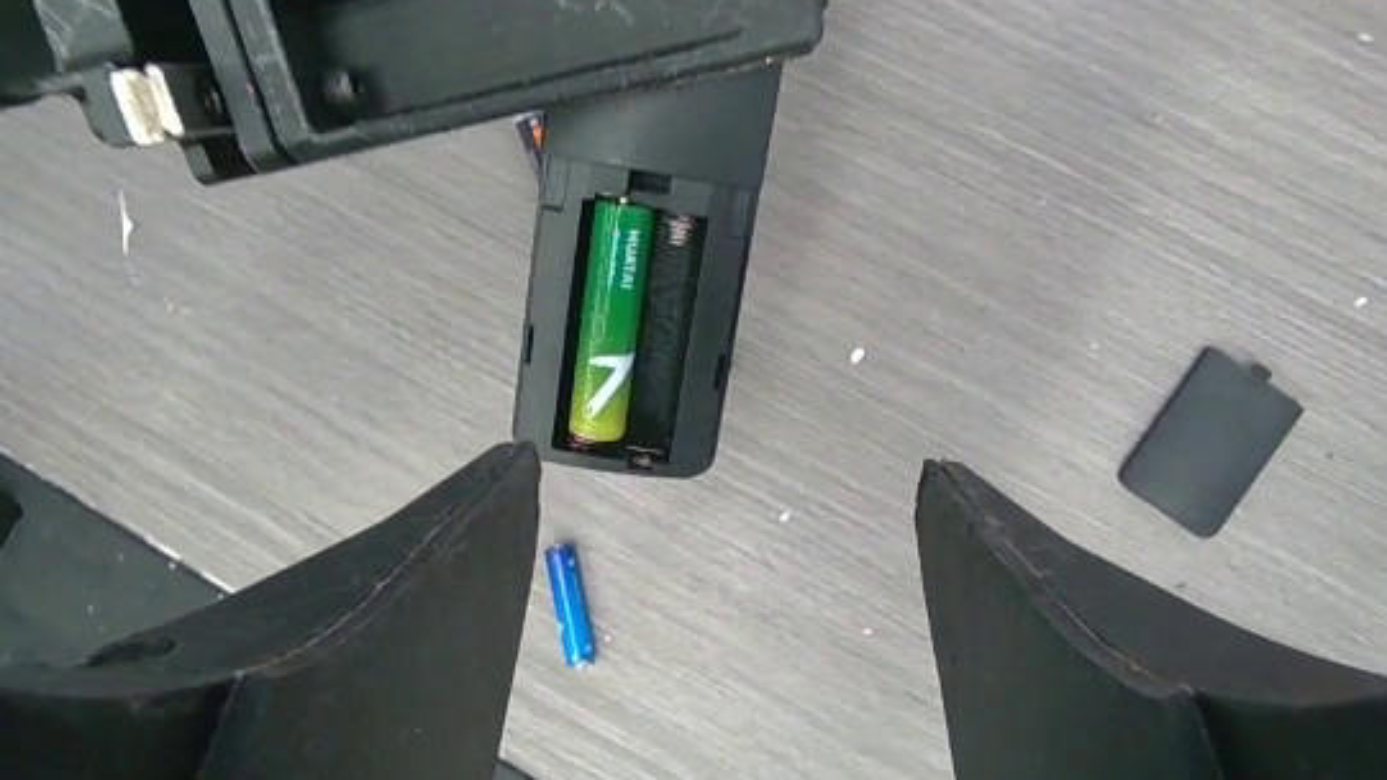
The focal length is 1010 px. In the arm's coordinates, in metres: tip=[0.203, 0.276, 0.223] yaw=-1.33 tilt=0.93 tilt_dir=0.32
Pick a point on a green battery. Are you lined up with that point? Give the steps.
Green battery: at (621, 229)
Going straight down, the gripper lands at: (795, 440)
Error right in the image: about -0.020 m
Error up in the image: about 0.041 m
Image right, in the arm's axes = (cos(yaw), sin(yaw)) = (cos(-1.33), sin(-1.33)) = (0.238, -0.971)
Image up, in the arm's axes = (-sin(yaw), cos(yaw)) = (0.971, 0.238)
Move = error right * image right + error up * image up = -0.020 * (0.238, -0.971) + 0.041 * (0.971, 0.238) = (0.035, 0.029) m
Target = tip + move = (0.203, 0.276) + (0.035, 0.029) = (0.238, 0.305) m
Length of the move = sqrt(0.035^2 + 0.029^2) = 0.045 m
Lined up (within 0.02 m)? 0.045 >= 0.02, so no
